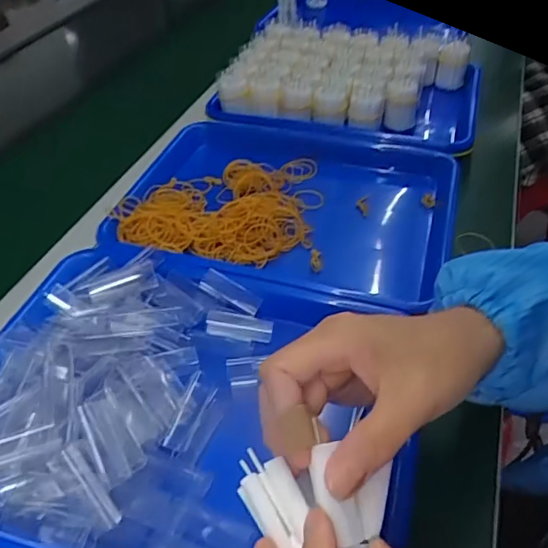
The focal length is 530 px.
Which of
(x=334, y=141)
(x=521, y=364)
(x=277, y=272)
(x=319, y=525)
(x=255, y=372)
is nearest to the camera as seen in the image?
(x=319, y=525)

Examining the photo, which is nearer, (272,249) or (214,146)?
(272,249)

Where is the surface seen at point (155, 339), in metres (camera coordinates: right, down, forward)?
(-0.092, 0.051, 0.412)

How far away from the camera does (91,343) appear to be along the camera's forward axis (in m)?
0.395

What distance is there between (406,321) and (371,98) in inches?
15.80

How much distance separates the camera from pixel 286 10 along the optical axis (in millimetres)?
868

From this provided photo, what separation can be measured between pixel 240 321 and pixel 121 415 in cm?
12.3

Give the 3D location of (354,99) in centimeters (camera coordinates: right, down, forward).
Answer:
(9.4, -20.2, 61.3)

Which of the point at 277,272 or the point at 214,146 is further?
the point at 214,146

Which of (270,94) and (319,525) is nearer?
(319,525)

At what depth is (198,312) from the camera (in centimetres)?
43.3

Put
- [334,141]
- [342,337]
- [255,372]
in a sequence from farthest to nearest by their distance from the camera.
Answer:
[334,141]
[255,372]
[342,337]

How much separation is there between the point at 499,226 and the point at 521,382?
0.616 meters

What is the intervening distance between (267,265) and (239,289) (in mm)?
52

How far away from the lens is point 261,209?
52.5 centimetres

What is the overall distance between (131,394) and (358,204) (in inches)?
12.53

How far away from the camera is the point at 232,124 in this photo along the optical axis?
0.652 metres

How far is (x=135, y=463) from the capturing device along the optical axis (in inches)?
13.51

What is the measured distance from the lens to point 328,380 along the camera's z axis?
0.277 meters

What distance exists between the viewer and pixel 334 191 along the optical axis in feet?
1.929

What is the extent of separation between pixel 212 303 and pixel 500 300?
228 mm

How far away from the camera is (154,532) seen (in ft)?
1.056

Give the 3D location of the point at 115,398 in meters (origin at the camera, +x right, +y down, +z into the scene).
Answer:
(-0.108, 0.085, 0.361)
